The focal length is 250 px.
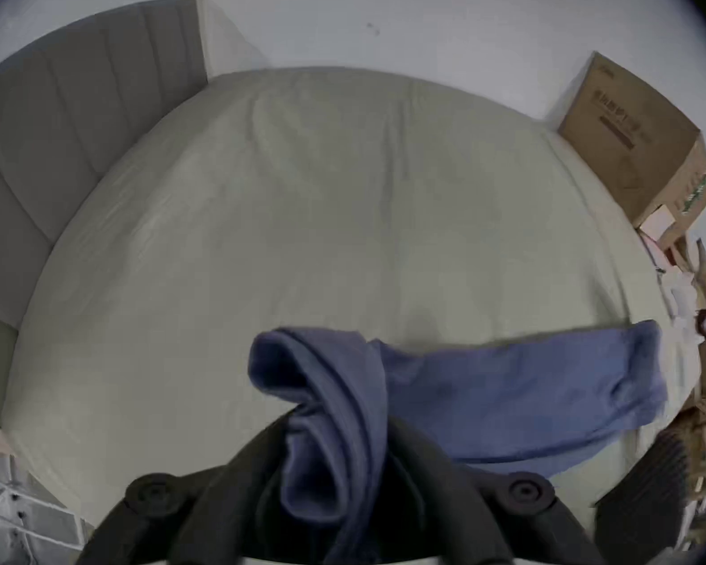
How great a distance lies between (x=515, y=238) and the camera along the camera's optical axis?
0.31m

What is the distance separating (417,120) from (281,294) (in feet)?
1.56

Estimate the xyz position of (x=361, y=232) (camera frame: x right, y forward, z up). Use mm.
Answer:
(10, 276, 55)

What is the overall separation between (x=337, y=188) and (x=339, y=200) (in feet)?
0.08

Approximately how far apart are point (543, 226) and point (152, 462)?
0.58 metres

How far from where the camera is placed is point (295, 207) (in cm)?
28.6

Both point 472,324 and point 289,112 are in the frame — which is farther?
point 289,112

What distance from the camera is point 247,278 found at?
0.760 feet

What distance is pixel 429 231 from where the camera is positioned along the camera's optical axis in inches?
11.43

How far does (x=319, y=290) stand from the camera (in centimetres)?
23.4

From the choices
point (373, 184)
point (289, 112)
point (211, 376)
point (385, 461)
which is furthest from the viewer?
point (289, 112)

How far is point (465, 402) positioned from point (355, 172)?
30.5 cm

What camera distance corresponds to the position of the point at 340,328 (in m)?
0.22

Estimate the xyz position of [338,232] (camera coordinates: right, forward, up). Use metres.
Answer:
(-0.016, 0.272, 0.054)

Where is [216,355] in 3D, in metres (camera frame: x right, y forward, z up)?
(-0.117, 0.191, -0.063)

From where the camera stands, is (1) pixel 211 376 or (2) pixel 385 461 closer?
(2) pixel 385 461

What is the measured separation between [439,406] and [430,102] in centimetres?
71.4

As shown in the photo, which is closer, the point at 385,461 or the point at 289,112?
the point at 385,461

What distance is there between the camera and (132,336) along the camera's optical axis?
0.18 m

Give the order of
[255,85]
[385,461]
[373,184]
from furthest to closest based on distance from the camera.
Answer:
[255,85] > [373,184] > [385,461]

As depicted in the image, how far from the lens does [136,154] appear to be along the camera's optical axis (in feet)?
1.13

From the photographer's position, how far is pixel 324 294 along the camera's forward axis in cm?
23.3

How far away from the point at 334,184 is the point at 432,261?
15.8 centimetres
